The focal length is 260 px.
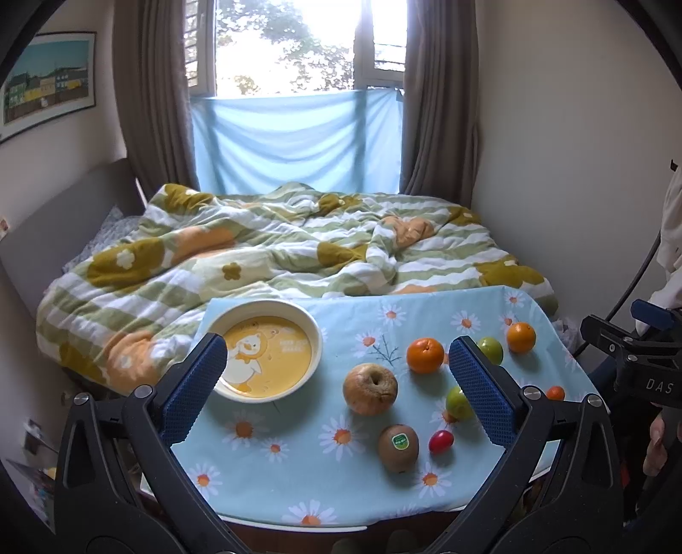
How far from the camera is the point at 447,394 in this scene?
32.9cm

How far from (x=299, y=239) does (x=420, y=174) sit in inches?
35.45

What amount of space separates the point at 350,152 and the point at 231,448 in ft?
5.175

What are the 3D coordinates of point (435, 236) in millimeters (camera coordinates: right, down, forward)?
(401, -102, 1045)

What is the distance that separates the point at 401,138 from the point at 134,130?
163.5 centimetres

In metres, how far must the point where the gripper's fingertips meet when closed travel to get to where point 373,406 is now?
0.207

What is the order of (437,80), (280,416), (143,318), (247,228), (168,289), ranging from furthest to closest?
(437,80) → (247,228) → (168,289) → (143,318) → (280,416)

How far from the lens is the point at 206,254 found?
85.7cm

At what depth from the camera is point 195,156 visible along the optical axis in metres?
1.361

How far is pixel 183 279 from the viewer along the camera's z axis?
74.7 cm

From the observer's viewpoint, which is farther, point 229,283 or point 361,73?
point 361,73

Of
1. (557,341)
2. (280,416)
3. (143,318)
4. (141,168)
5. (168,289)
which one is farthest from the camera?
(141,168)

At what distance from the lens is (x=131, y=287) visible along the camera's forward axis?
2.334 ft

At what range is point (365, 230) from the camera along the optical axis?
3.532ft

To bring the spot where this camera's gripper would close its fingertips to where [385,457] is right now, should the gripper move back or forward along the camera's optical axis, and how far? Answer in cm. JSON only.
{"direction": "forward", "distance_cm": 11.1}

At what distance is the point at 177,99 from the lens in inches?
40.58

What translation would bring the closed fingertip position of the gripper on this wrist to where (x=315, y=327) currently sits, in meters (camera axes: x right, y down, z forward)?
(-0.037, 0.069, 0.271)

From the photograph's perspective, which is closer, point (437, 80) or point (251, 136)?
point (437, 80)

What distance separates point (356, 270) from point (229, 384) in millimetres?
487

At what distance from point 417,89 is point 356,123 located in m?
0.435

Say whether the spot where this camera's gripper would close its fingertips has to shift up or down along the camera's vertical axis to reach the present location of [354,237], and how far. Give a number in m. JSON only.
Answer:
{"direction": "up", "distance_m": 0.129}

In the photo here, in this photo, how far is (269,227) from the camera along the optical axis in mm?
1038

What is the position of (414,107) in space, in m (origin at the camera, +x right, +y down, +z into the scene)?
(0.415, -0.843, 1.226)

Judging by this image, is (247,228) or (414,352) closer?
(414,352)

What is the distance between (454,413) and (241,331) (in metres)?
0.361

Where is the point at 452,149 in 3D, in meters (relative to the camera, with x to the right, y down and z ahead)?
(0.673, -0.662, 1.363)

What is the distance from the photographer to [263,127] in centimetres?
138.9
